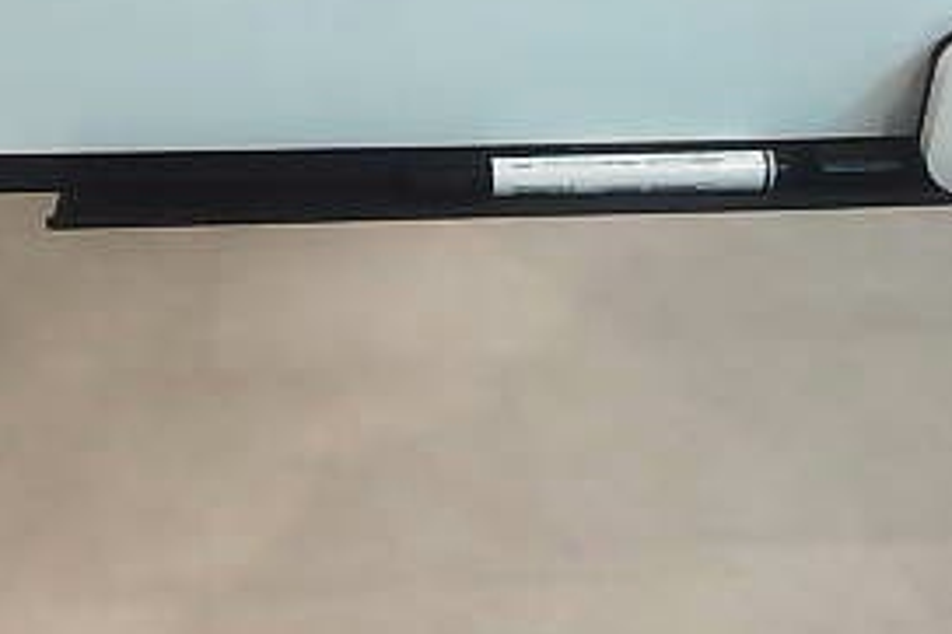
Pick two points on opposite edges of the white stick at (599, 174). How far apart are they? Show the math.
Actual span ~ 10.8 cm
Edge pixels: (491, 176), (775, 172)
Span in the image = sqrt((775 - 491)**2 + (176 - 172)**2) = 284 px
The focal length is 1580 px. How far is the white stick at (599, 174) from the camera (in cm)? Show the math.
Depth = focal length * actual span / span in the image = 1580 * 10.8 / 284 = 60.1 cm
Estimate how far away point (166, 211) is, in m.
0.59
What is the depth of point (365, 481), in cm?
152.1
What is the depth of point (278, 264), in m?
1.85
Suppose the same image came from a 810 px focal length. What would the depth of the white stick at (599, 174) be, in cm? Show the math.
Depth = focal length * actual span / span in the image = 810 * 10.8 / 284 = 30.8 cm
